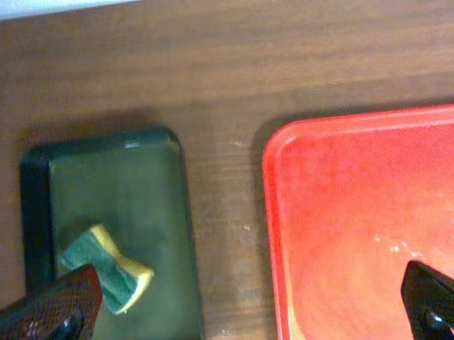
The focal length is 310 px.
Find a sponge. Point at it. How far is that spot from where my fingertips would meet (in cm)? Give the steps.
Where the fingertips would meet: pixel (250, 279), depth ≈ 9.5 cm
Sponge: pixel (125, 277), depth ≈ 32.7 cm
Ahead = object depth - fingertip depth = 32.7 - 9.5 = 23.2 cm
Right of the fingertips ≈ -13.6 cm
Down from the fingertips ≈ 8.0 cm
Distance = √(ahead² + right² + down²) = √(23.2² + (-13.6)² + 8.0²) = 28.1 cm
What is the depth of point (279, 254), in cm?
34.5
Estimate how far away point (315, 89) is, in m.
0.360
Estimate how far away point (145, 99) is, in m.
0.372
